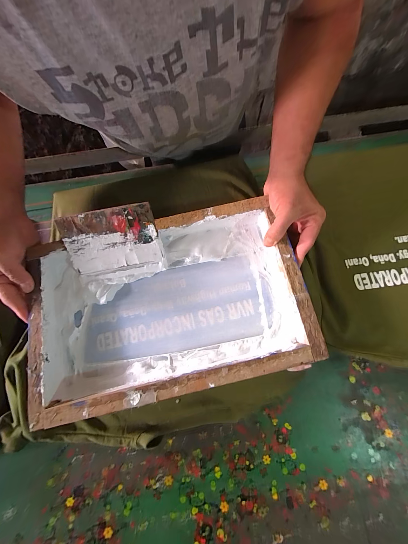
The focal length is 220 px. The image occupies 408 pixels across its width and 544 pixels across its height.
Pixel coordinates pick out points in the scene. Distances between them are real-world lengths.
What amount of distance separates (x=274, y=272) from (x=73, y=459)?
444 mm

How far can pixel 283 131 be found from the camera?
1.096 ft

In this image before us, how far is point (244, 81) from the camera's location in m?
0.297

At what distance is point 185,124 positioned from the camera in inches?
13.25

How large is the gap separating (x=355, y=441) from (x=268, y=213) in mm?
392

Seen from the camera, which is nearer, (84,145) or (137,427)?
(137,427)

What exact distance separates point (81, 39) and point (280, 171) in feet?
0.900

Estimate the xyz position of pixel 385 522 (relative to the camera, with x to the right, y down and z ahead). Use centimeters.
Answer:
(26.7, 36.9, 31.8)

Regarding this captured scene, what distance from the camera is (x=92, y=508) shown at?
32.4 centimetres

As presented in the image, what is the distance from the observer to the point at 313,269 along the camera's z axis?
39.6cm

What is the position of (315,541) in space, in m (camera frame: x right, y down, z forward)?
(0.161, 0.387, 0.311)

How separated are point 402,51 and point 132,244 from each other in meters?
1.306

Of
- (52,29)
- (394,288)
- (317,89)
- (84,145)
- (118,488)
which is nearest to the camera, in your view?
(52,29)

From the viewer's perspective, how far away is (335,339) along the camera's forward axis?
360 mm

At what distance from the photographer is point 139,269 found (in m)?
0.377

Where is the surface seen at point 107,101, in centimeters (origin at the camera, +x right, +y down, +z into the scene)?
(-12.0, -21.3, 26.9)

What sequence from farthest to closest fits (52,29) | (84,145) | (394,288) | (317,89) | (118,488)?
(84,145)
(394,288)
(118,488)
(317,89)
(52,29)

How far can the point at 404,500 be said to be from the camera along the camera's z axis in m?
0.325

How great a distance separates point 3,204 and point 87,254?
0.444ft

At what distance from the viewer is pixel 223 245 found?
0.389 m

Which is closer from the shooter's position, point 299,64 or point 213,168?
point 299,64

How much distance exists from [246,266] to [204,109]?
251mm
